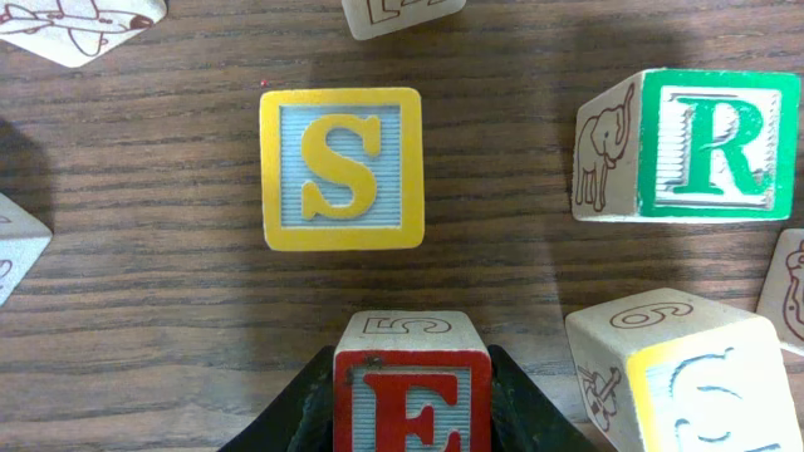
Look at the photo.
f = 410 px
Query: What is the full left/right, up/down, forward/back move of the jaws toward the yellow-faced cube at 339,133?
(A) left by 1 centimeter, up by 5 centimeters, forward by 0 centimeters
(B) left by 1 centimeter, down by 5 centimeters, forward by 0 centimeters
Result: A
